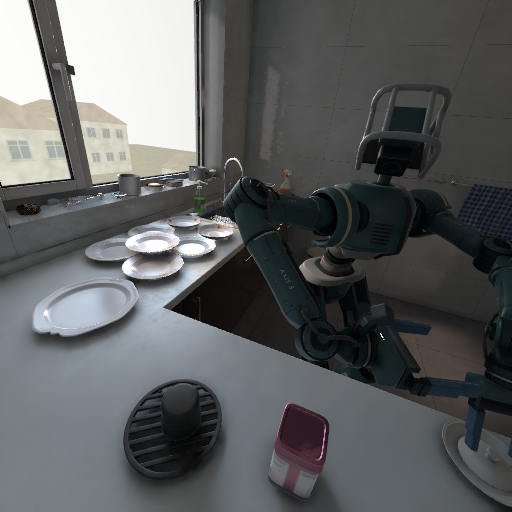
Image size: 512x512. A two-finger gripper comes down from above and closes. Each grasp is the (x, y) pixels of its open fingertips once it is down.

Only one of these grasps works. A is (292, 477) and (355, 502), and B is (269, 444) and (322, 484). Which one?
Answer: B

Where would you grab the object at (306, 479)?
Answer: [[274, 429], [328, 455]]

